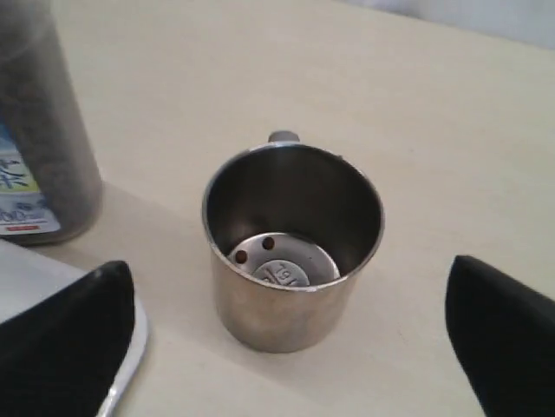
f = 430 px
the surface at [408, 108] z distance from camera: 0.412 meters
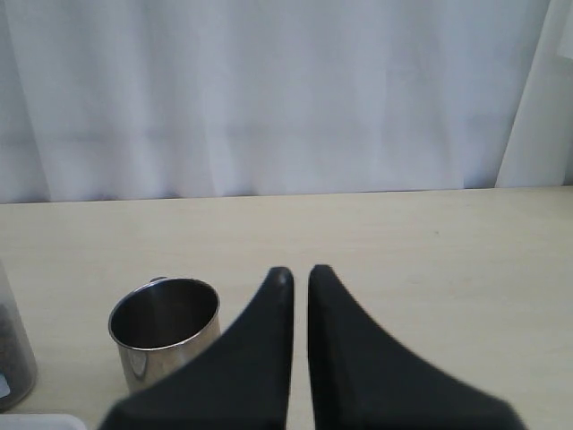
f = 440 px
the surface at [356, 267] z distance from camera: 0.548 meters
